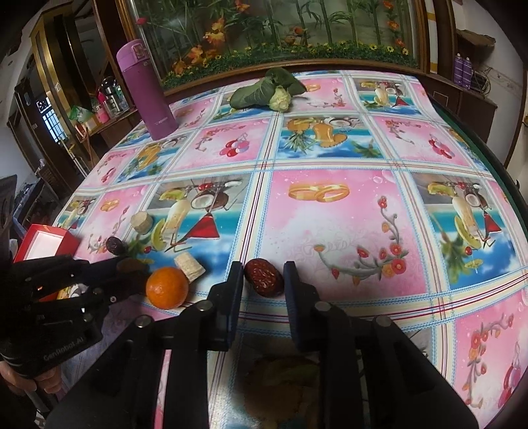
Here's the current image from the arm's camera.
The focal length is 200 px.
Which side of the image centre has room free of the orange-brown fruit seen at 167,285, right or left? -> Right
To carry something from the wrinkled red date over to the orange-brown fruit seen at 167,285, which direction in the camera image does the arm travel, left or right? -> Left
